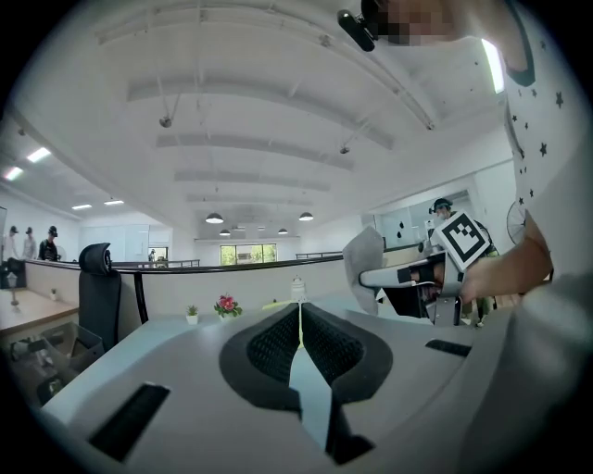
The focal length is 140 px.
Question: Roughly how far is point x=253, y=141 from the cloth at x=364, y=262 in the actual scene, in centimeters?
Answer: 379.4

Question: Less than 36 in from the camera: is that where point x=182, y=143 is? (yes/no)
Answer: No.

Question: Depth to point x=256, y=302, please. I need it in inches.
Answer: 29.9

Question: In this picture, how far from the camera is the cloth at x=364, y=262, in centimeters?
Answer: 21.0

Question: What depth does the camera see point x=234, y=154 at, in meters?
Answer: 3.153

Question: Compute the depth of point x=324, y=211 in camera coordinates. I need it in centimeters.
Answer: 587.5

